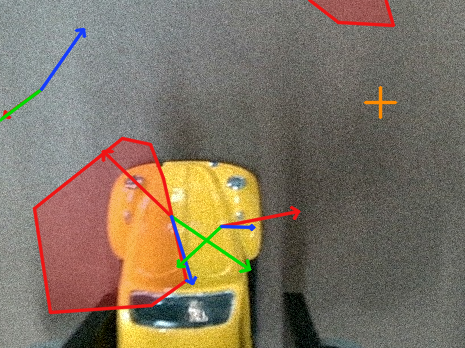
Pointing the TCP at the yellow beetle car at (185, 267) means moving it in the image up.
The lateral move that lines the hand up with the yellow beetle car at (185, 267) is 0.2 centimeters to the left.
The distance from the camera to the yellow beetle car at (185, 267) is 11.9 centimeters.
